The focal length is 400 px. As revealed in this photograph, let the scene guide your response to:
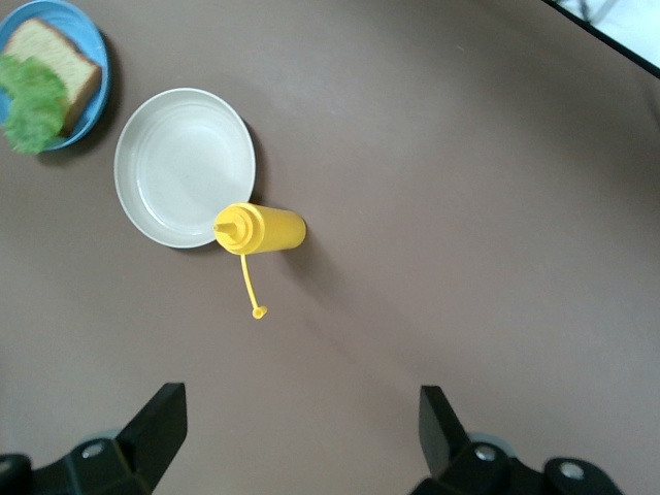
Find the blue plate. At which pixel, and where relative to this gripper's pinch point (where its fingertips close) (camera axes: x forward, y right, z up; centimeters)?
(96,57), offset (36.8, -30.7, 31.8)

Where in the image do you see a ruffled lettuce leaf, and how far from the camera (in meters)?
(32,113), 0.524 meters

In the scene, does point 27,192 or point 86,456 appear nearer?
point 86,456

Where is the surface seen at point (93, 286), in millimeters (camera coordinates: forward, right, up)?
(567, -342, -53)

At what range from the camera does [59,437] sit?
1.950ft

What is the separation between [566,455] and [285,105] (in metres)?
0.515

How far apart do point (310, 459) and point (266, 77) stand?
0.483 metres

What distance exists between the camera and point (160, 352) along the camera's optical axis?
1.796 feet

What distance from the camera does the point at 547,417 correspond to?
439 mm

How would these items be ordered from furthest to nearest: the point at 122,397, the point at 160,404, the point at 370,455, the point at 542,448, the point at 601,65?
the point at 122,397
the point at 370,455
the point at 542,448
the point at 601,65
the point at 160,404

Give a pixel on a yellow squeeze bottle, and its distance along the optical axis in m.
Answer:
[264,228], 0.371 m

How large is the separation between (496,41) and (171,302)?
19.99 inches

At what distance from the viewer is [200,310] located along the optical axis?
1.738 ft

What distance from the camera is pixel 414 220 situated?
0.460 meters

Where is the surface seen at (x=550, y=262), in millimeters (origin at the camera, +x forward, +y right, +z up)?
(430, 236, -14)

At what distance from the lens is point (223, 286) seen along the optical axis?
0.520 meters

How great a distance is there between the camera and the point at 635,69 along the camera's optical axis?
0.403 meters

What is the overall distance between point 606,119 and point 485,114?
0.396ft

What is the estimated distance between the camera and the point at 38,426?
0.602m

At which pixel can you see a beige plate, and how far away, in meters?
(185, 166), 0.518 meters

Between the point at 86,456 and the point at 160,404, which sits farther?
the point at 160,404
